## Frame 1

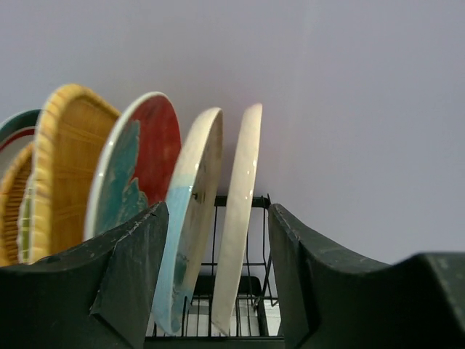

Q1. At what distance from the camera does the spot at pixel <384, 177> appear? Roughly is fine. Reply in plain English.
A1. Estimated at 15 inches.

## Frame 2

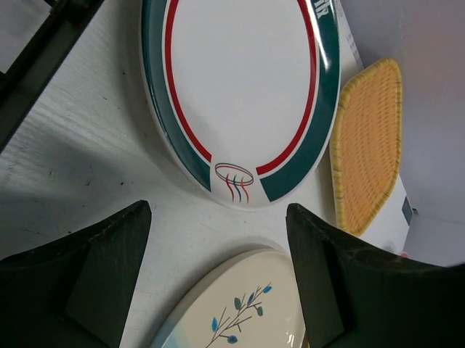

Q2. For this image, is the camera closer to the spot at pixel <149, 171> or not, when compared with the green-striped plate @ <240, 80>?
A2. Yes.

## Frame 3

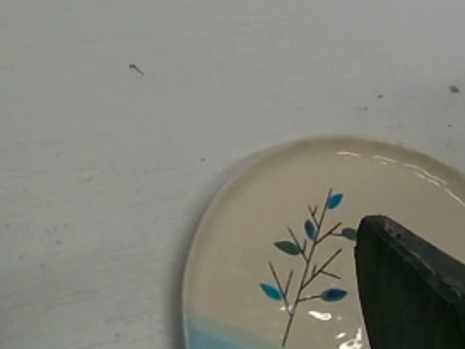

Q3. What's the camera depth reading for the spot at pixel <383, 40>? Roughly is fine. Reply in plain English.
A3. 17 inches.

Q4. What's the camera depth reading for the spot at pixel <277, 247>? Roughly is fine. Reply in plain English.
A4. About 13 inches.

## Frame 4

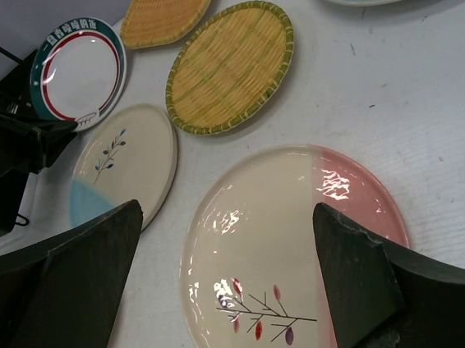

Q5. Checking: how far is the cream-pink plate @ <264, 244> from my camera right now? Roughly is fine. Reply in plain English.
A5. Roughly 11 inches from the viewpoint.

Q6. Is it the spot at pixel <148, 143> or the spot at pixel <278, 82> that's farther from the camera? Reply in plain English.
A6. My answer is the spot at pixel <148, 143>.

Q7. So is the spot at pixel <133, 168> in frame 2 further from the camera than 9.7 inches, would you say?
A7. No.

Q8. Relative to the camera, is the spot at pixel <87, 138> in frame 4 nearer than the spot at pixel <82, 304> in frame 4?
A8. No.

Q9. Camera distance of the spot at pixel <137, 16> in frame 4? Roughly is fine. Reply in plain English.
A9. 21 inches from the camera.

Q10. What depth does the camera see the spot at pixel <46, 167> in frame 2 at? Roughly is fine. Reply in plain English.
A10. Maybe 5 inches.

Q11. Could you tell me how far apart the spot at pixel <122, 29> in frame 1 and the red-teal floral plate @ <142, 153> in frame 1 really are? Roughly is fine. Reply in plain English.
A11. About 5 inches apart.

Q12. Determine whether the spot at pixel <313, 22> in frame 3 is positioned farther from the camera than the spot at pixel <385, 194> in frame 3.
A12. Yes.

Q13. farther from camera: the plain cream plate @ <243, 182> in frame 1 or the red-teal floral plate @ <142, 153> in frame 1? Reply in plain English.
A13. That's the red-teal floral plate.

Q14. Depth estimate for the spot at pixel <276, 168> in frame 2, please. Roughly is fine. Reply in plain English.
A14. Around 9 inches.

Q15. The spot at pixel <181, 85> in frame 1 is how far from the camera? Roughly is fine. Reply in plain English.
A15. I'd say 12 inches.

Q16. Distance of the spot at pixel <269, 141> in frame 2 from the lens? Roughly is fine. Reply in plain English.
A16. Depth: 9 inches.

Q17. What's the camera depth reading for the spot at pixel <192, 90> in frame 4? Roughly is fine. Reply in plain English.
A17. Looks like 16 inches.

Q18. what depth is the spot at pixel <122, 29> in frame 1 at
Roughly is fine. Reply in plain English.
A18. Its depth is about 11 inches.

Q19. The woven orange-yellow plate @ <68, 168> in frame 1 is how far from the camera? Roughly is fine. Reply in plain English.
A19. Its depth is about 9 inches.

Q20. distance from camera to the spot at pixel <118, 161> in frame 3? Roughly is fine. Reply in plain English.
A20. The camera is 14 inches from the spot at pixel <118, 161> in frame 3.

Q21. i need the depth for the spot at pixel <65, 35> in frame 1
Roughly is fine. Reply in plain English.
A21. It's about 11 inches away.

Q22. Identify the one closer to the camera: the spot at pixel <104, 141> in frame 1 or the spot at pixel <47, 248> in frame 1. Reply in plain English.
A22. The spot at pixel <47, 248> in frame 1 is closer.

